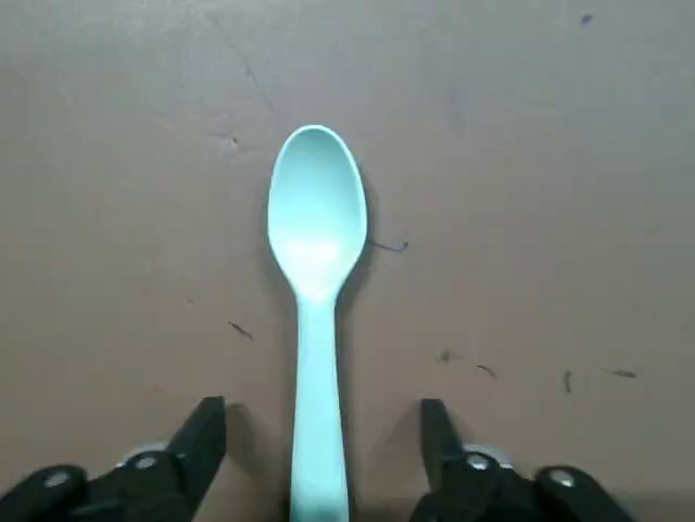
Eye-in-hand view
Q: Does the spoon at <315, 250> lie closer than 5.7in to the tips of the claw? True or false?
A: true
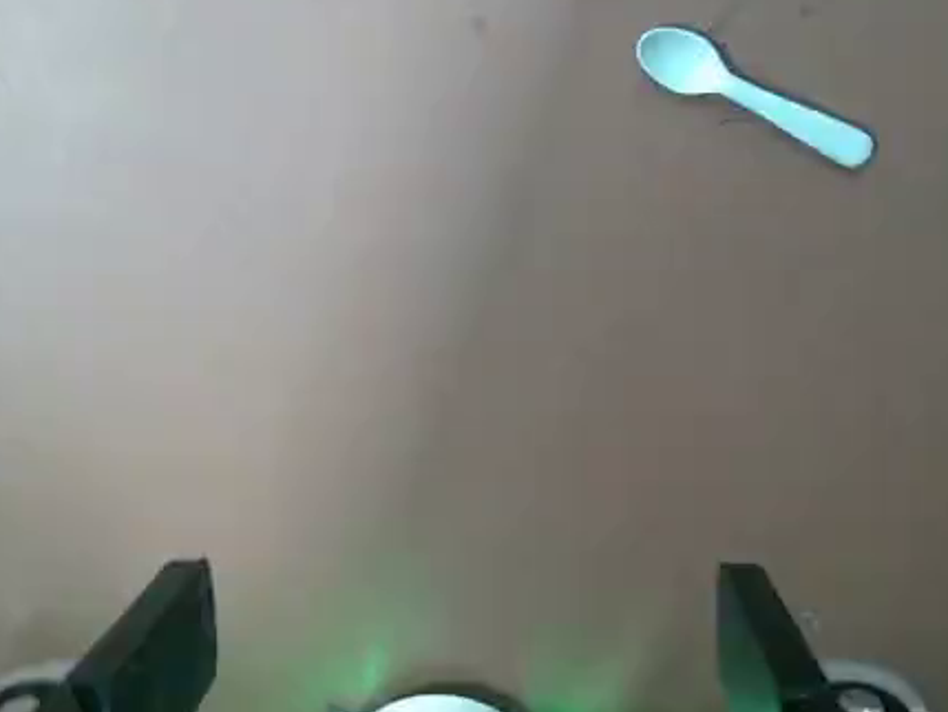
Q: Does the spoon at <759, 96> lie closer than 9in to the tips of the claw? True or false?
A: false
